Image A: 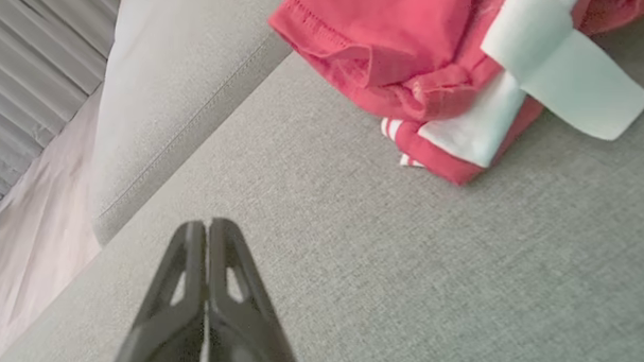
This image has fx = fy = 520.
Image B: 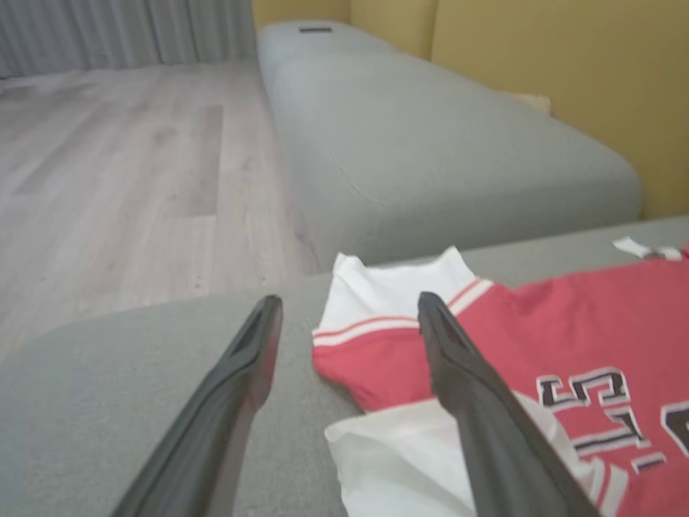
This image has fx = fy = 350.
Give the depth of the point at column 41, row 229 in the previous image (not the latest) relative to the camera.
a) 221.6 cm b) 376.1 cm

a) 221.6 cm

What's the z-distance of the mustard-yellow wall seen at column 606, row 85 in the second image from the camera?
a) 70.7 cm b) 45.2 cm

a) 70.7 cm

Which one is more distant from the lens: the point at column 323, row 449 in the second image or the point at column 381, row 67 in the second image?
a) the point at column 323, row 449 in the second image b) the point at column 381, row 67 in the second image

b) the point at column 381, row 67 in the second image

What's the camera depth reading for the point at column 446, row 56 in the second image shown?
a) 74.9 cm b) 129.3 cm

b) 129.3 cm

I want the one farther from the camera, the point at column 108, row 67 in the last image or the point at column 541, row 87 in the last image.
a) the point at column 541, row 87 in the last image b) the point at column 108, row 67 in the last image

b) the point at column 108, row 67 in the last image

